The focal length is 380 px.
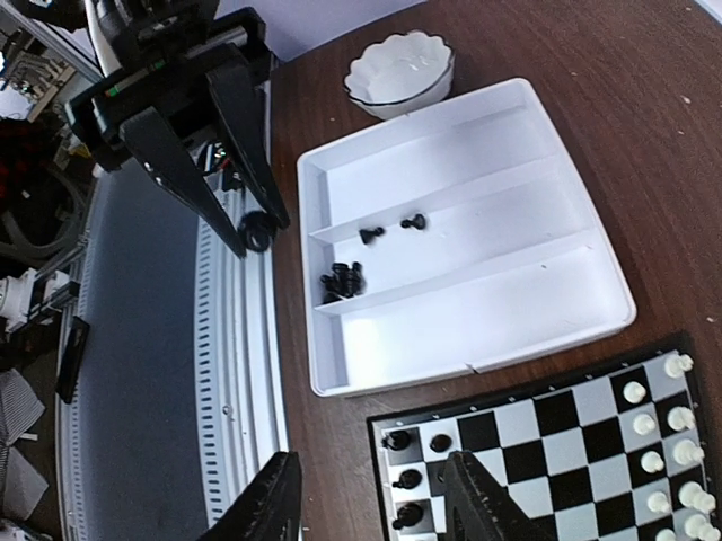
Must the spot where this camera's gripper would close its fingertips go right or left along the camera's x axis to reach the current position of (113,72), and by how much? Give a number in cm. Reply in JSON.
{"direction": "left", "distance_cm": 11.4}

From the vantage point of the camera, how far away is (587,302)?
28.6 cm

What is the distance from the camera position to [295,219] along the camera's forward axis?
1.478 ft

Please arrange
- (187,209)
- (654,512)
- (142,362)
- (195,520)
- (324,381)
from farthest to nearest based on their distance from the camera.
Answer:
(187,209)
(142,362)
(195,520)
(324,381)
(654,512)

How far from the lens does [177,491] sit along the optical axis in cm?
37.7

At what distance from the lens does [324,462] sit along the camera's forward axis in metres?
0.331

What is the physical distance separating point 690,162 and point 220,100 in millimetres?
415

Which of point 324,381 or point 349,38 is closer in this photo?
point 324,381

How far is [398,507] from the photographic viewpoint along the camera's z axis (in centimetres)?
27.5

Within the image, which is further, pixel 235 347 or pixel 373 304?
pixel 235 347

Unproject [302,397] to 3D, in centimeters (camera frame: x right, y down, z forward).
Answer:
(-6.4, 12.9, 36.4)

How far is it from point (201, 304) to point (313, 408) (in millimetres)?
212

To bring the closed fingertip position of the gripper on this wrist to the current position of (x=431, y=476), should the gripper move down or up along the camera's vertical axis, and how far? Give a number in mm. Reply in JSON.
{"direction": "down", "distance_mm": 114}

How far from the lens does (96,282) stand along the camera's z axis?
0.607 metres

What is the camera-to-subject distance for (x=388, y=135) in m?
0.407

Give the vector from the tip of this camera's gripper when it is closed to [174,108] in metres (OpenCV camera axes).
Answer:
(-0.089, -0.127, 0.057)

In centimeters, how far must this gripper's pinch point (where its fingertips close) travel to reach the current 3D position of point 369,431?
23.7

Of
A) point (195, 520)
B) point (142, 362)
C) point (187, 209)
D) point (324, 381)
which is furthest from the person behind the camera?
point (187, 209)

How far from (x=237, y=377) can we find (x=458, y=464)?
36.6cm

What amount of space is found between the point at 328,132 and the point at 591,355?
1.321ft

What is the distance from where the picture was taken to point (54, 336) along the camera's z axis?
718 mm

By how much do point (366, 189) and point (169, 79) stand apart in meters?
0.295

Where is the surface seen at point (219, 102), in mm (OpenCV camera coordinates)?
(-64, -72, 147)

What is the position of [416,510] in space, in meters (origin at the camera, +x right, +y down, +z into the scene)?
(0.041, 0.196, 0.266)

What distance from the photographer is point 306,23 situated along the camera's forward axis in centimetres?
56.6

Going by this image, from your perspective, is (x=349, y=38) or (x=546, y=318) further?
(x=349, y=38)

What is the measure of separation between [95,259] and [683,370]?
2.926ft
